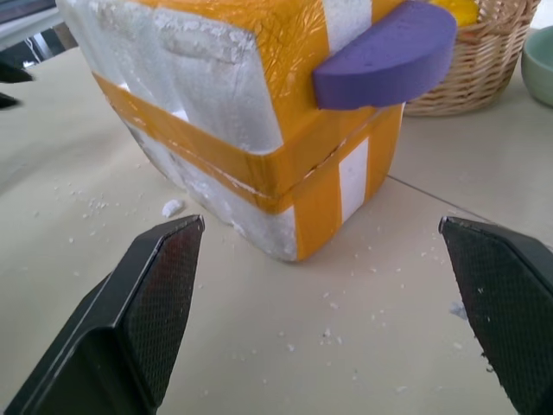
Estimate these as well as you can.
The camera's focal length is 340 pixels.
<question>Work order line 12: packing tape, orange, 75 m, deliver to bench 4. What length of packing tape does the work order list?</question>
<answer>The work order lists 75 m of packing tape.</answer>
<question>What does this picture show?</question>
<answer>A white foam box wrapped in orange tape sits tilted on a pale, crumb-strewn surface between two black gripper fingers, with a purple half-round piece against the box and a wicker basket behind it.</answer>
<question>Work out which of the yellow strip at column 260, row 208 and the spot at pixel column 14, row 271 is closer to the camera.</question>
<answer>The yellow strip at column 260, row 208</answer>
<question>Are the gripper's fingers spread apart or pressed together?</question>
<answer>The gripper's fingers are spread apart.</answer>
